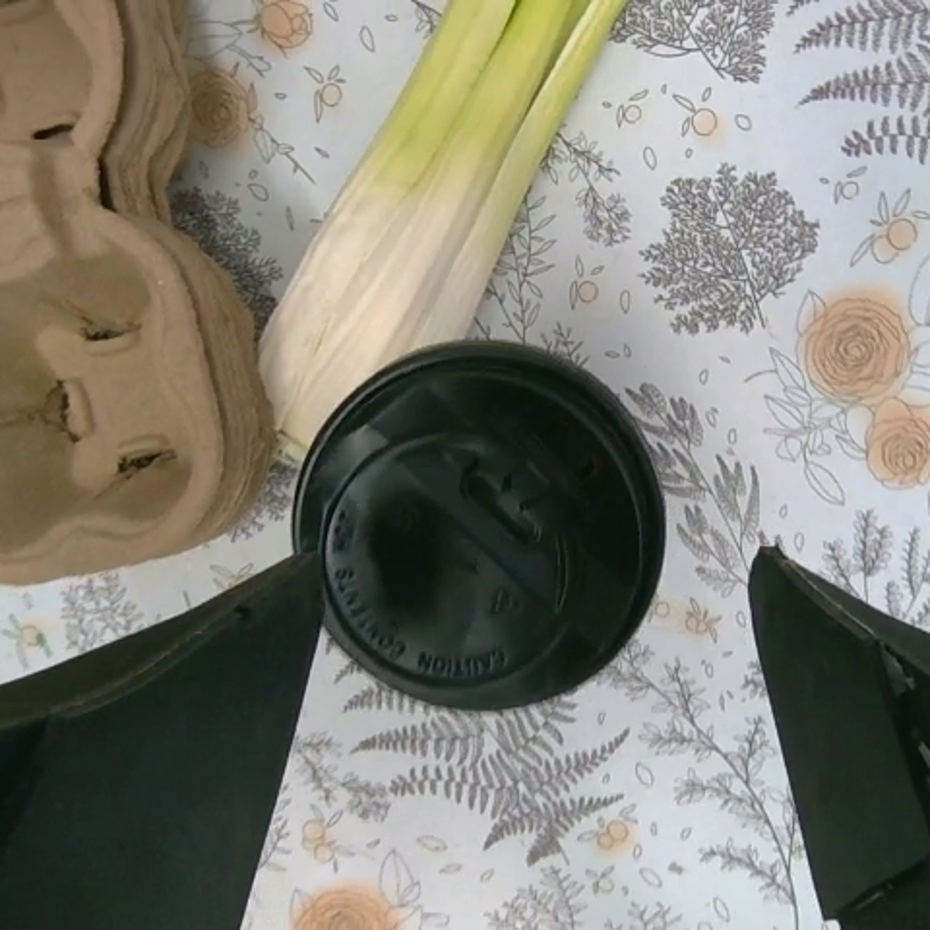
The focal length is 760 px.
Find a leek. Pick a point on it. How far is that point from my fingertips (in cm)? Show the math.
Where the fingertips would meet: at (536, 571), depth ≈ 14.9 cm
Leek: at (398, 262), depth ≈ 24.0 cm
Ahead = object depth - fingertip depth = 24.0 - 14.9 = 9.1 cm
Right of the fingertips ≈ -4.4 cm
Down from the fingertips ≈ -8.6 cm
Distance = sqrt(ahead^2 + right^2 + down^2) = sqrt(9.1^2 + (-4.4)^2 + (-8.6)^2) = 13.3 cm
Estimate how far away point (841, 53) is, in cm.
26.4
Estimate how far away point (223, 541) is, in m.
0.299
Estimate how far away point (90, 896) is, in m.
0.075
